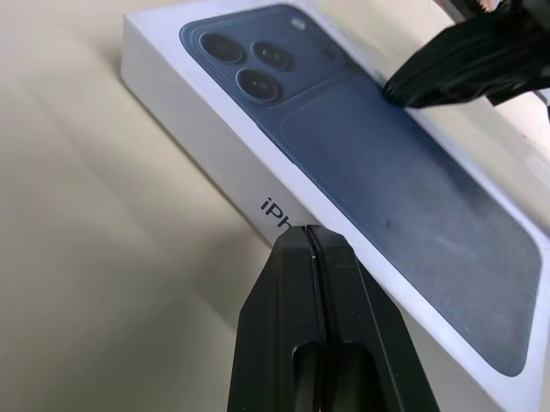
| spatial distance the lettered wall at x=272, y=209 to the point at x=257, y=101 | 1.5 inches |
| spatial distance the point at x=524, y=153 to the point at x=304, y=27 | 11.3 inches |
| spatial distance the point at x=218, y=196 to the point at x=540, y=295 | 5.0 inches |
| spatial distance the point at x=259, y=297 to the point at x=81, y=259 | 2.2 inches |
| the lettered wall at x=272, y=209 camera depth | 4.1 inches |
